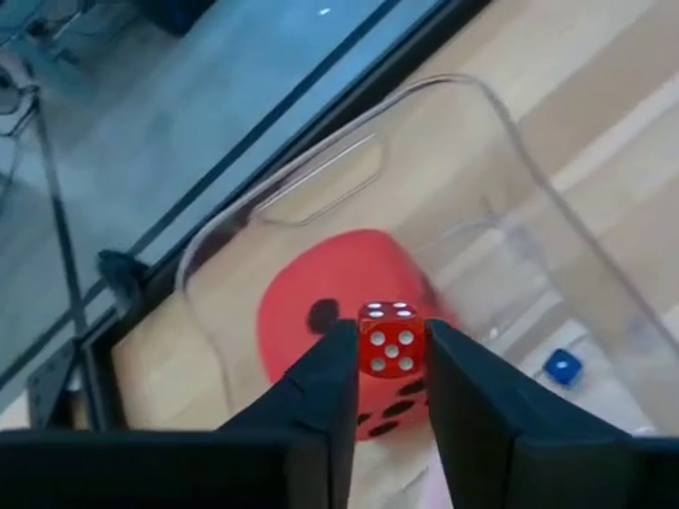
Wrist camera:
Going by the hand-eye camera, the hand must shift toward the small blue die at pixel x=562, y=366 down.
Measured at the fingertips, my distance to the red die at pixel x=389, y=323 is 0.01 meters.
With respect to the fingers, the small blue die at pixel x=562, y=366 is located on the right.
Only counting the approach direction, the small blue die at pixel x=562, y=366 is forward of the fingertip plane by 0.09 meters.
